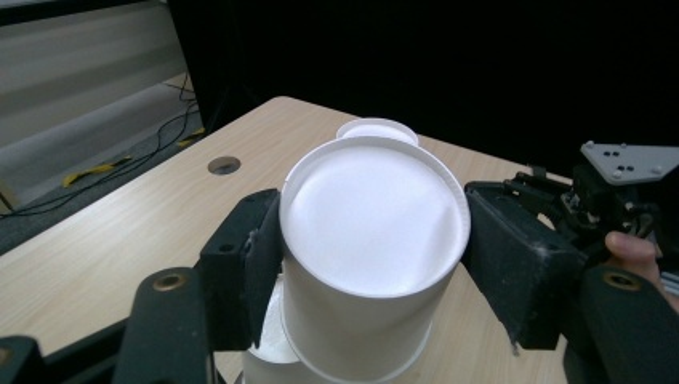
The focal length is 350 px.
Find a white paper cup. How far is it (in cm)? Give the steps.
Position in the image: (375, 210)
Opposite edges: (285, 257), (460, 257)
Size in the image = 460 − 285 = 175 px
True size ≈ 4.4 cm
Distance = focal length × true size ÷ size in the image = 350 × 4.4 ÷ 175 = 8.8 cm
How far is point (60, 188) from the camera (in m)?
1.52
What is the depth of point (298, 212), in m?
0.09
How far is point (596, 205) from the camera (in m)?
0.29
